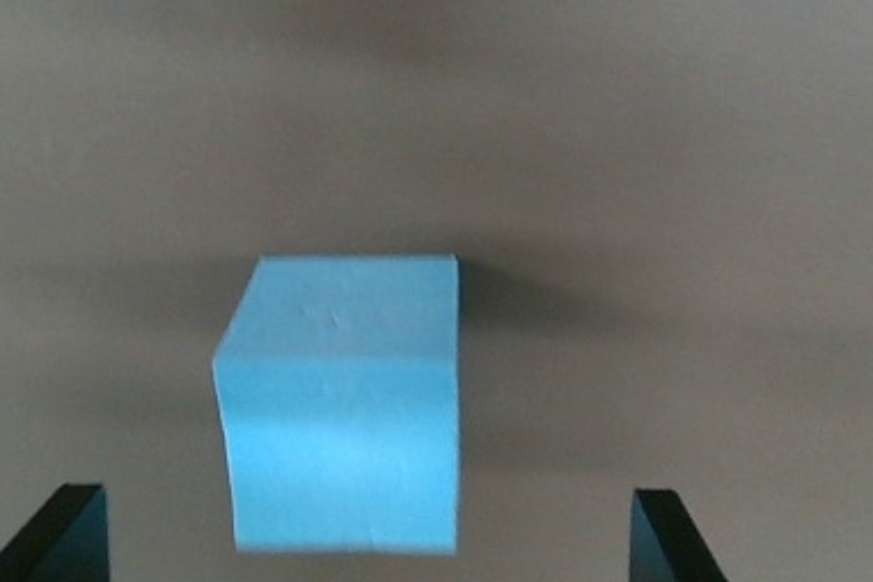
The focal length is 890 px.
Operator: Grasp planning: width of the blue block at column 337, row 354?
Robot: It measures about 60 millimeters.
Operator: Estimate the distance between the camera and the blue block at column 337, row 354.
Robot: The depth is 229 millimeters.
